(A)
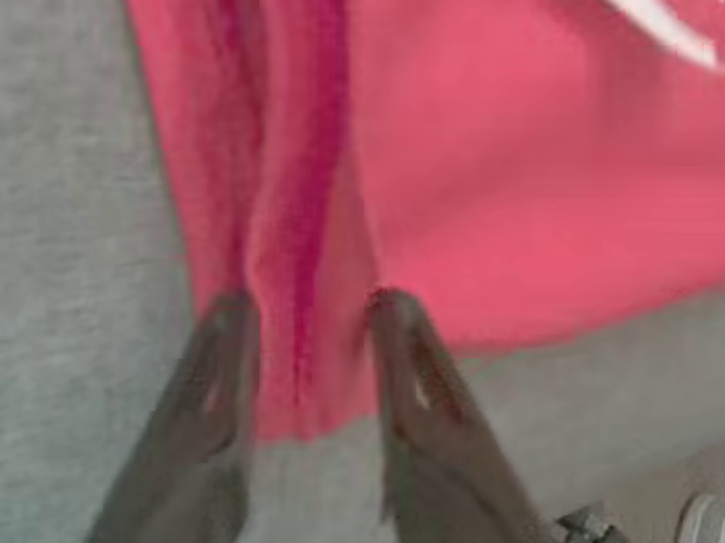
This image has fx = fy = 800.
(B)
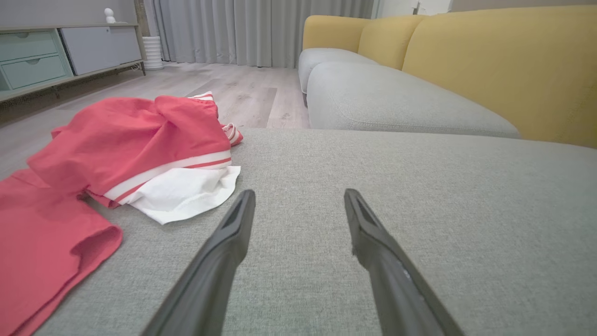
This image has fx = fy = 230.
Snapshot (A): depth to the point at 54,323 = 0.107 m.
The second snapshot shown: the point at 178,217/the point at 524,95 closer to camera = The point at 178,217.
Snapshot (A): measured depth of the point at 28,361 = 0.105 m.
